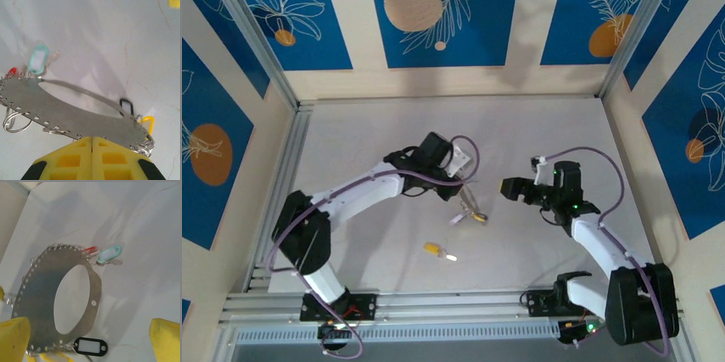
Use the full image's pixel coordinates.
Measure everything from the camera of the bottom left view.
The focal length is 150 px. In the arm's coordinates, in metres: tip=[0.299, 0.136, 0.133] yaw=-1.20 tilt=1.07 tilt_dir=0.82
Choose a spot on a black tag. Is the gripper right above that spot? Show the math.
Black tag: pixel (90, 347)
Spot straight below the gripper: (151, 332)
Error right in the picture ≈ -0.089 m
Error up in the picture ≈ -0.017 m
Picture right, in the arm's axes = (cos(yaw), sin(yaw)) = (cos(-1.20), sin(-1.20)) = (0.362, -0.932)
Picture up, in the arm's axes = (-sin(yaw), cos(yaw)) = (0.932, 0.362)
Move = error right × picture right + error up × picture up = -0.089 × (0.362, -0.932) + (-0.017) × (0.932, 0.362) = (-0.048, 0.077) m
New position = tip + move = (0.299, 0.136) + (-0.048, 0.077) = (0.251, 0.213) m
Length of the move = √((-0.048)² + 0.077²) = 0.091 m
Lined up (within 0.02 m)? 0.091 ≥ 0.02, so no
